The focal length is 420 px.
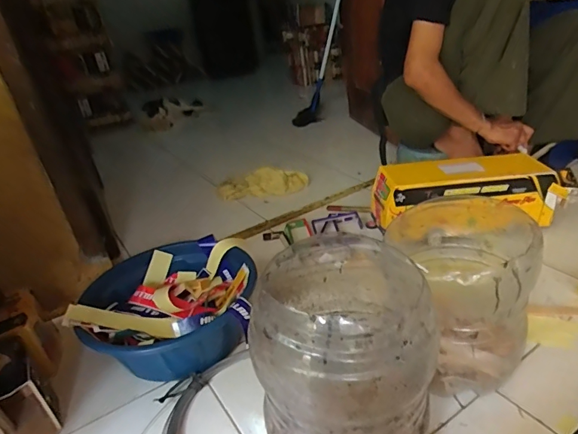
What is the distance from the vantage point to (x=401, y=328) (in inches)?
17.17

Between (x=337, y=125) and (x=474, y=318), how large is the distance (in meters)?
1.559

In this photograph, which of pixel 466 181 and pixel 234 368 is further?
pixel 466 181

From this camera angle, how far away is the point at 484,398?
697mm

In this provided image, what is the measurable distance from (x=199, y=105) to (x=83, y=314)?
2148 mm

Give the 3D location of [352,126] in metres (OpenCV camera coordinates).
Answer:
(0.297, -0.416, 1.973)

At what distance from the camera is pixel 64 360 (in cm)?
91.4

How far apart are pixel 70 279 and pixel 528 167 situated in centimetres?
117.0

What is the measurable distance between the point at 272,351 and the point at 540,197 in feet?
2.997

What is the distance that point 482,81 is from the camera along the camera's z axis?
1.066 meters

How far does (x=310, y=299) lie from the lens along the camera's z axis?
67.1 cm

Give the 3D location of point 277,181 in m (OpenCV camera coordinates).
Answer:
(-0.037, -0.122, 1.510)

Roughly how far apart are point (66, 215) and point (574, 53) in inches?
55.23

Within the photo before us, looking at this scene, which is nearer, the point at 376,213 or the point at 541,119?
the point at 376,213

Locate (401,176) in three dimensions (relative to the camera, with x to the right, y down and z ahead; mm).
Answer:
(280, -99, 1036)

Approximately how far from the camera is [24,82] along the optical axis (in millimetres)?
909

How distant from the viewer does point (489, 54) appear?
1.022m

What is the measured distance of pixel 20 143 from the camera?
2.997 ft

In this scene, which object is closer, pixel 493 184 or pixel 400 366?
pixel 400 366

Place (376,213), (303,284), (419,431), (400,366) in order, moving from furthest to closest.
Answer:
(376,213) → (303,284) → (419,431) → (400,366)

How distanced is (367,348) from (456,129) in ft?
3.123

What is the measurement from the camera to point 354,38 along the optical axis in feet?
6.597

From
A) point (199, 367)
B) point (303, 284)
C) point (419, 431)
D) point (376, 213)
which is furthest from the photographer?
point (376, 213)
